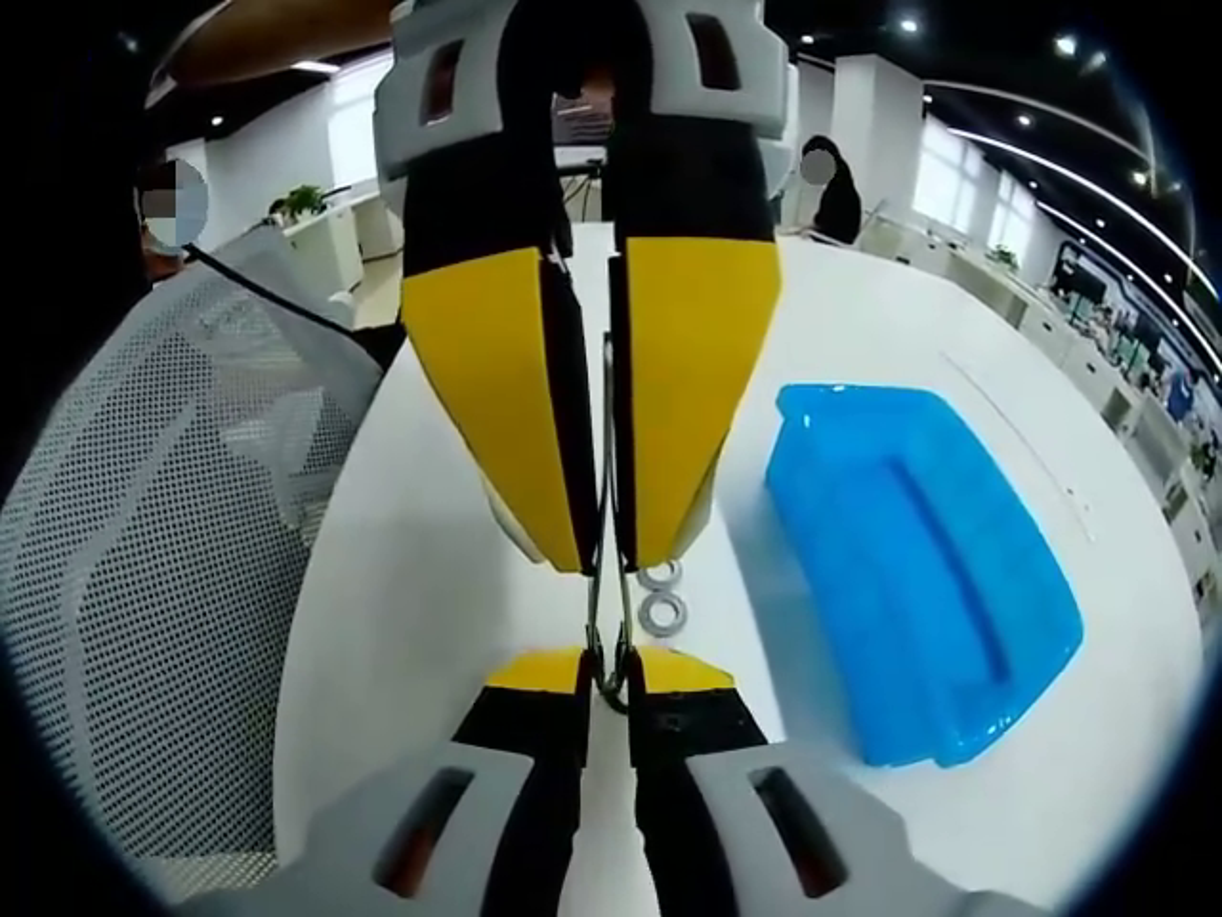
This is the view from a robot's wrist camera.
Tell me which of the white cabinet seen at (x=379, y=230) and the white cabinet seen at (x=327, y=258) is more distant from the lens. white cabinet seen at (x=379, y=230)
